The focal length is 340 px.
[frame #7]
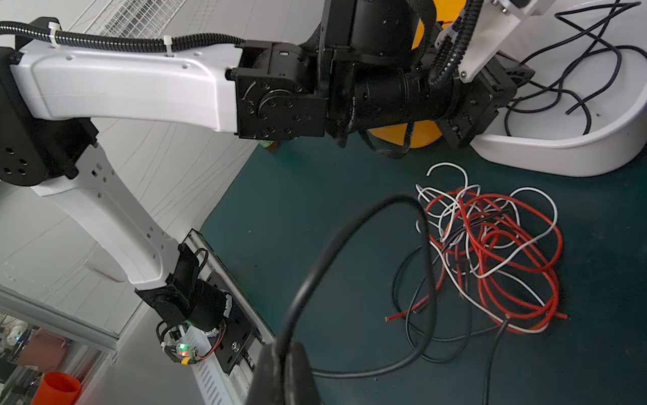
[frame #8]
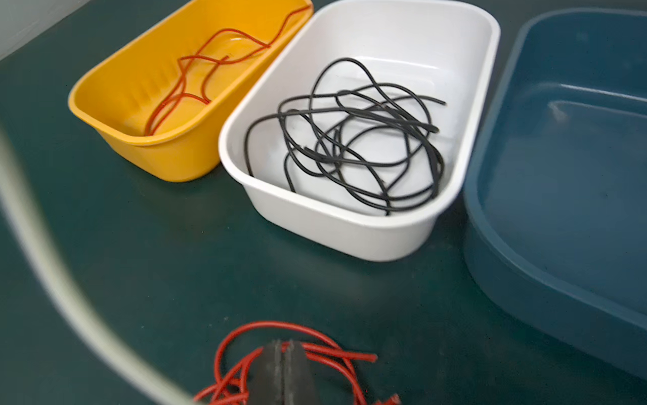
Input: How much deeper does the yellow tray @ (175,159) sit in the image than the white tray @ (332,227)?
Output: 0.056 metres
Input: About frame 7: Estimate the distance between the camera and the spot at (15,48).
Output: 0.257 metres
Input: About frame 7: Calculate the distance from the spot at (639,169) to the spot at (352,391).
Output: 0.312 metres
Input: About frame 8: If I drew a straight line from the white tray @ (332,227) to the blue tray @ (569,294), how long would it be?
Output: 0.112 metres
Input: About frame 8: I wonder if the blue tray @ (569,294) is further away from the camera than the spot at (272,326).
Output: No
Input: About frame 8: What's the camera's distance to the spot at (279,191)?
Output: 0.208 metres
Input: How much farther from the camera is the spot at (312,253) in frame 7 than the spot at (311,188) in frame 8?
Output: 0.228 metres
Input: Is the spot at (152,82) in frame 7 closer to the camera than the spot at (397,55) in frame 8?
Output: Yes
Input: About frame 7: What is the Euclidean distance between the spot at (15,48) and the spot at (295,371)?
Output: 0.353 metres
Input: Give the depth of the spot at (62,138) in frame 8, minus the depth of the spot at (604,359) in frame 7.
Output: 0.088 metres
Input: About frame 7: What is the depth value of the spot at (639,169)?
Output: 0.312 metres
